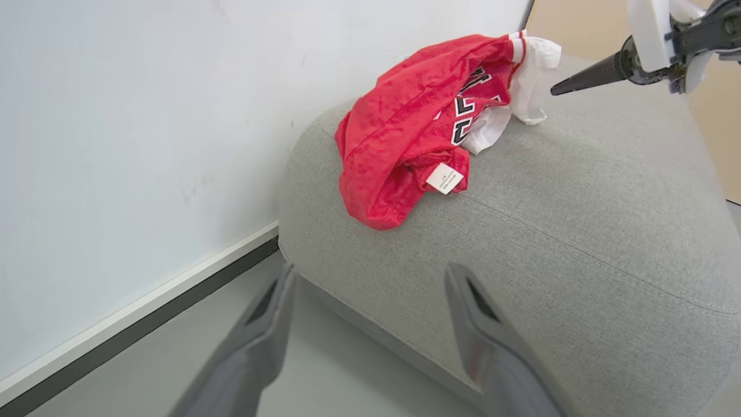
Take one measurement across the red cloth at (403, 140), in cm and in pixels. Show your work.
True size ≈ 20.5 cm
Opposite edges: (342, 174), (508, 83)
Size in the image = √((508 − 342)² + (174 − 83)²) = 189 px
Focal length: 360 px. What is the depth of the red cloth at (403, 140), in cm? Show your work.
Depth = focal length × true size ÷ size in the image = 360 × 20.5 ÷ 189 = 39.0 cm
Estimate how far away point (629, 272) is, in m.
0.327
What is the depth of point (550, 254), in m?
0.349
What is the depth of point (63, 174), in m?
0.364
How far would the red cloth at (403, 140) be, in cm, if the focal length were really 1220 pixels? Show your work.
Depth = focal length × true size ÷ size in the image = 1220 × 20.5 ÷ 189 = 132.3 cm
